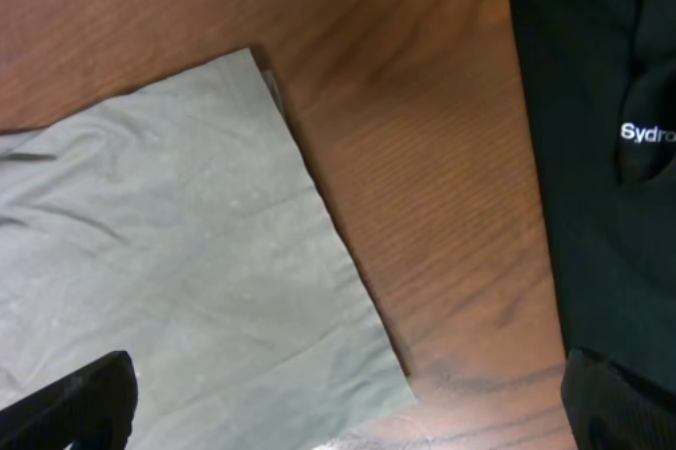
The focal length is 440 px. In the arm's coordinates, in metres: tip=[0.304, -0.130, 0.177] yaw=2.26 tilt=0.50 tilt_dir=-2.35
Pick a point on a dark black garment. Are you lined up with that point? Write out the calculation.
Dark black garment: pixel (648, 60)
Going straight down, the gripper lands at: (362, 300)
Gap right in the picture ≈ 0.171 m
Gap up in the picture ≈ 0.147 m
Picture right, in the arm's axes = (cos(yaw), sin(yaw)) = (cos(2.26), sin(2.26)) = (-0.636, 0.772)
Picture up, in the arm's axes = (-sin(yaw), cos(yaw)) = (-0.772, -0.636)
Move = gap right * picture right + gap up * picture up = 0.171 * (-0.636, 0.772) + 0.147 * (-0.772, -0.636) = (-0.222, 0.039) m
New position = tip + move = (0.304, -0.130) + (-0.222, 0.039) = (0.082, -0.091) m
Distance to move = sqrt((-0.222)^2 + 0.039^2) = 0.225 m
Lined up (within 0.02 m)? 0.225 >= 0.02, so no
